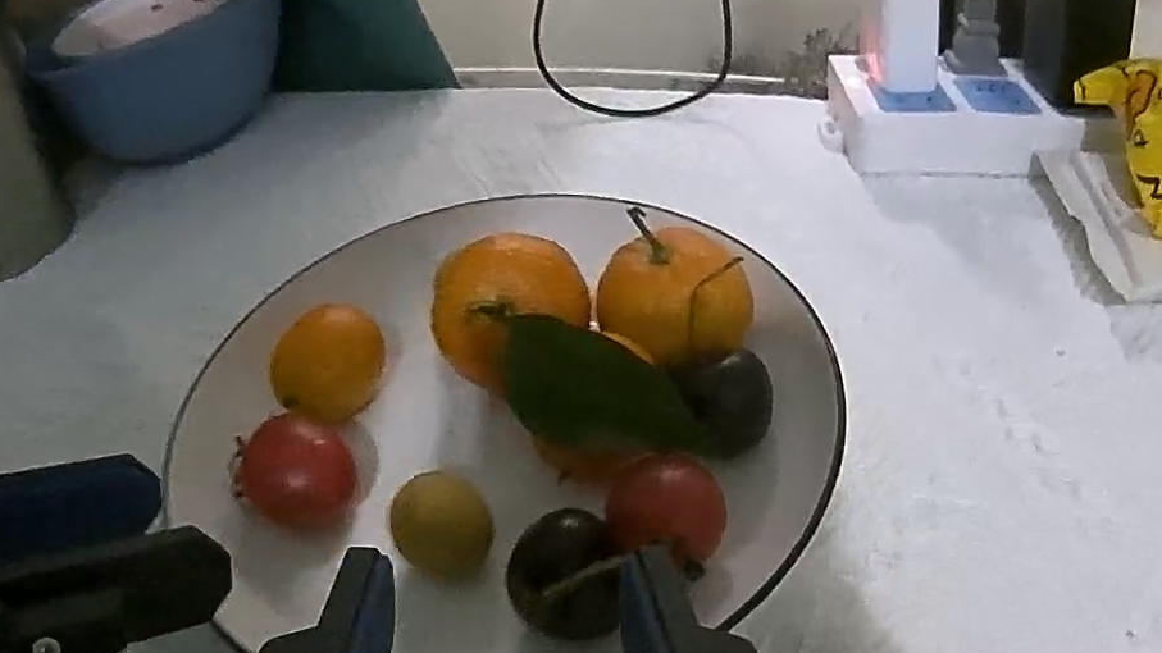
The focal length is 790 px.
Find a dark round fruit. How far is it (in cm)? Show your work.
Position in the image: (569, 538)
Edge pixels: (561, 510), (561, 636)
Apparent span = 636 - 510 = 126 px
Actual span ~ 2.6 cm
Distance from the camera = focal length * actual span / apparent span = 790 * 2.6 / 126 = 16.3 cm
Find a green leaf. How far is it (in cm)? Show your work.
Position in the image: (577, 387)
Edge pixels: (506, 379), (676, 387)
Apparent span = sqrt((676 - 506)**2 + (387 - 379)**2) = 170 px
Actual span ~ 3.8 cm
Distance from the camera = focal length * actual span / apparent span = 790 * 3.8 / 170 = 17.7 cm
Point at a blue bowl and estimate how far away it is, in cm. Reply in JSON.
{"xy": [156, 69], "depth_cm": 33.2}
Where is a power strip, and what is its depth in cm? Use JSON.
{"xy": [975, 127], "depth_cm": 25.8}
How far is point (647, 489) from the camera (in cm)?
16.1
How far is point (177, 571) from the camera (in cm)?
10.9
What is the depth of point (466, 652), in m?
0.16
